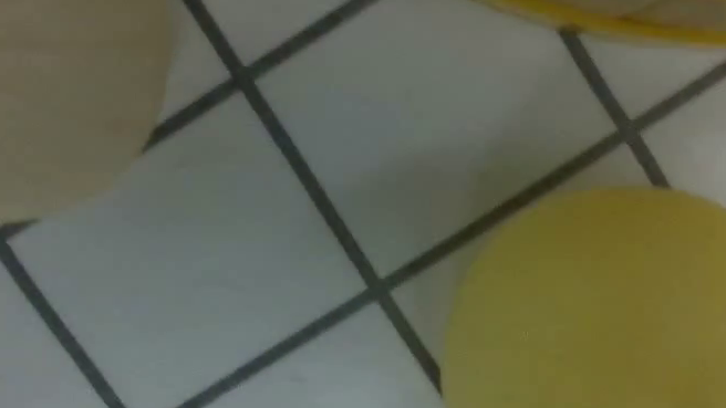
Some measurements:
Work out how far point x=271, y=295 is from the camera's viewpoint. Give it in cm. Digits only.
16.7
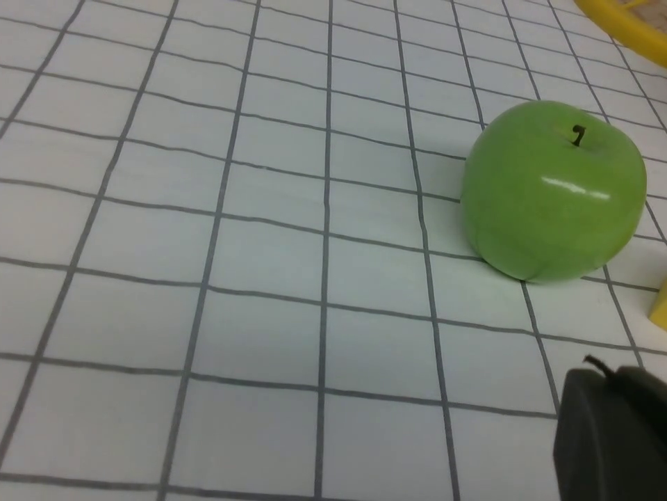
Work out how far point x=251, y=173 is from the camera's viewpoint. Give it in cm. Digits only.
29.4
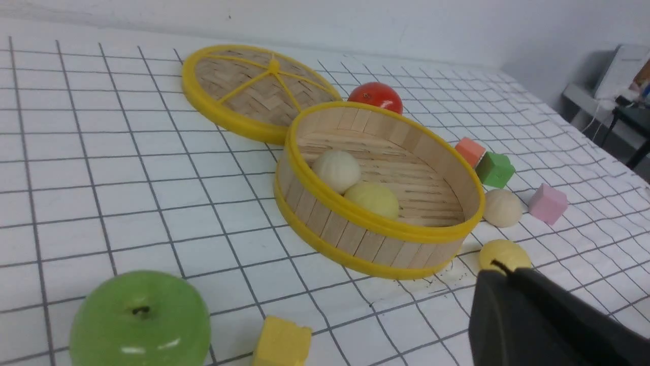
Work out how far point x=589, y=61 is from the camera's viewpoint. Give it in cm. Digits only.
112.1
